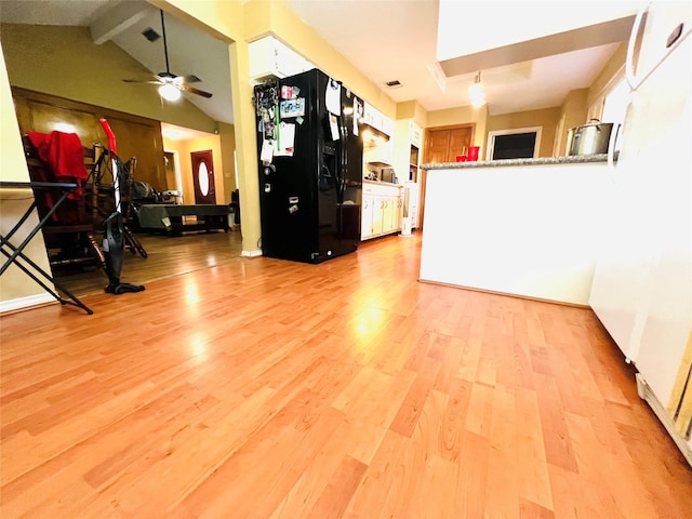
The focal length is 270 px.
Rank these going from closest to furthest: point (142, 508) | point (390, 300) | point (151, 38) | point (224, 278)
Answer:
point (142, 508) < point (390, 300) < point (224, 278) < point (151, 38)

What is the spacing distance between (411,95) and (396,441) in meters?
5.55

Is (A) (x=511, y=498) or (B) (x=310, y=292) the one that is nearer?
(A) (x=511, y=498)

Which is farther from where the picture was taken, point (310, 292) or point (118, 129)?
point (118, 129)

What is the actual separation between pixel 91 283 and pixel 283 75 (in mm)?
2552

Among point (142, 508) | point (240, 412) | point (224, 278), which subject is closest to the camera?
point (142, 508)

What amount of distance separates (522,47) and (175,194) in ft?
18.7

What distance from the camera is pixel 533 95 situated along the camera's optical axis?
4840 mm

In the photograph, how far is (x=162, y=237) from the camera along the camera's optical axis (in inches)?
190

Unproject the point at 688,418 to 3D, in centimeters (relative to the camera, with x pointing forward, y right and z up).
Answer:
(71, 90, -42)

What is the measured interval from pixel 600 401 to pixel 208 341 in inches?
62.3

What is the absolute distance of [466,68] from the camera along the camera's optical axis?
203cm

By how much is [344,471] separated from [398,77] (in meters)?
4.98

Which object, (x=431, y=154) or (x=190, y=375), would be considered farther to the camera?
(x=431, y=154)

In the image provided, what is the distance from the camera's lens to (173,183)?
804cm

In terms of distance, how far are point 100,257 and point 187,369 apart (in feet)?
6.73

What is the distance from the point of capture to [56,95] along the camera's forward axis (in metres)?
4.46

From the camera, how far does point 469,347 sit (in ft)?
4.16

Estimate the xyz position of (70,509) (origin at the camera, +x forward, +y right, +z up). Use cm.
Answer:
(58, -59, -54)

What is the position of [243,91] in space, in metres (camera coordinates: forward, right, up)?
(2.79, -1.05, 1.73)

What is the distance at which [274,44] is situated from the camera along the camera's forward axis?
8.74 ft

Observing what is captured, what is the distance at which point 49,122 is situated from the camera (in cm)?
445

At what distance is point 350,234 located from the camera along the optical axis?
334 centimetres
